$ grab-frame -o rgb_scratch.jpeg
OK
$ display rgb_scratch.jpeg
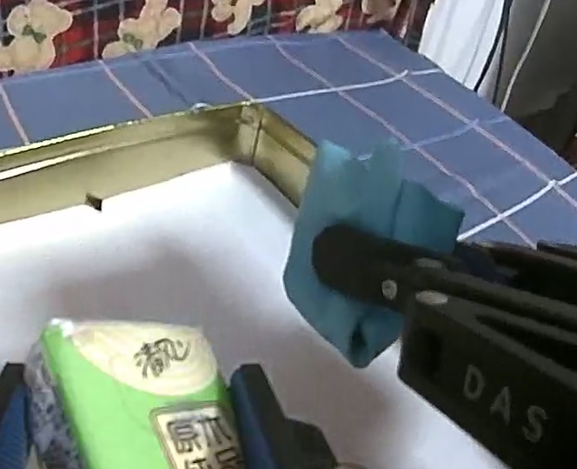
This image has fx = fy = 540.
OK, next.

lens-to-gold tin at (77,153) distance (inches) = 9.5
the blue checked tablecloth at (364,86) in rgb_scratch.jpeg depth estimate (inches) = 18.8
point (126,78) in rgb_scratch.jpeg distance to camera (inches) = 15.6
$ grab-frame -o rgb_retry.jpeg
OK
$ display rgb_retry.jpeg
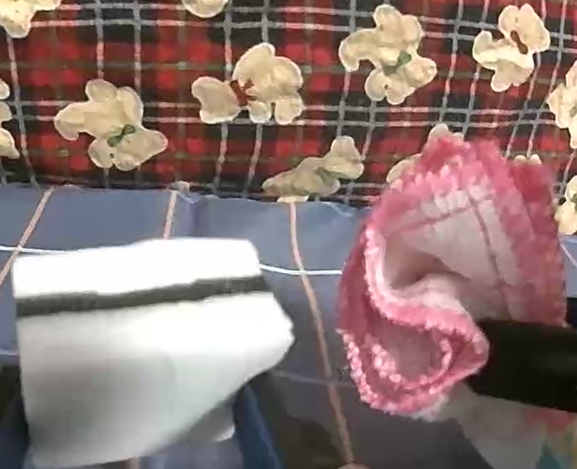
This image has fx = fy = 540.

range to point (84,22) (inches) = 11.8
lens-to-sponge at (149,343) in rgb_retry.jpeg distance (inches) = 3.6
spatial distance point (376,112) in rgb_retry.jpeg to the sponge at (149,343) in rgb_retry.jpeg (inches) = 12.7
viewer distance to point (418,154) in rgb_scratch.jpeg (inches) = 15.8
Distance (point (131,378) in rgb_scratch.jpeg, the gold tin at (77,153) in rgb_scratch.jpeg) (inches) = 6.8
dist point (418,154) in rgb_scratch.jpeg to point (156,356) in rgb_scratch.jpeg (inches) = 13.2
